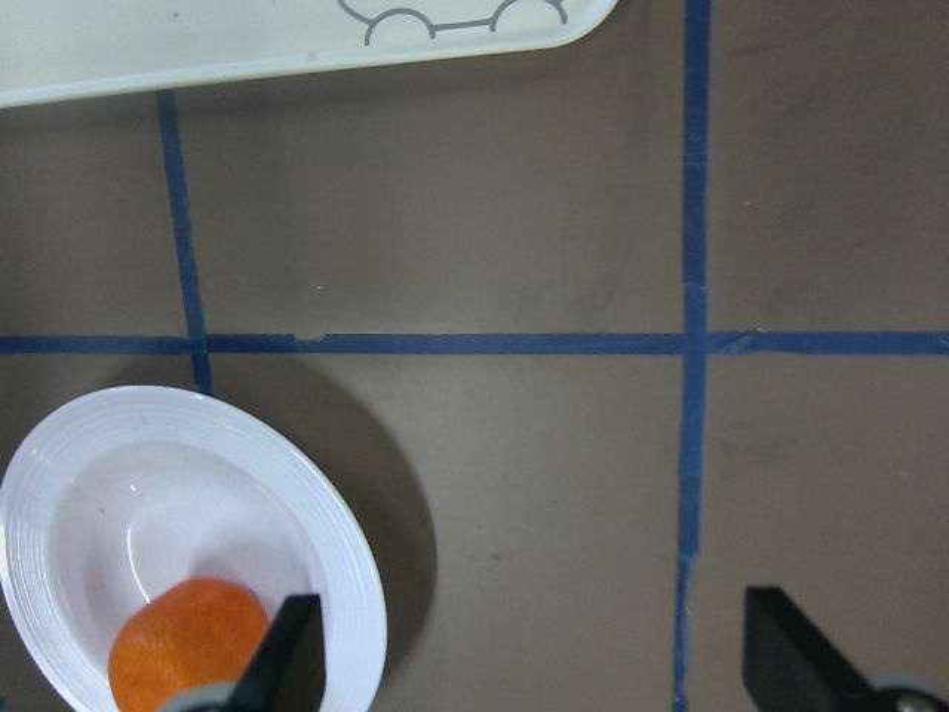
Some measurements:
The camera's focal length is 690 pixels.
### Tell the distance of the fingers tips to the plate seen at column 89, row 462. Use meters.
About 0.284 meters

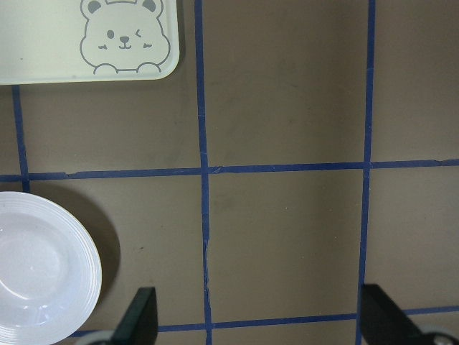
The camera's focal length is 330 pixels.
### Tell the distance of the fingers tips to the cream tray seen at column 44, row 42. Use meters.
About 0.434 meters

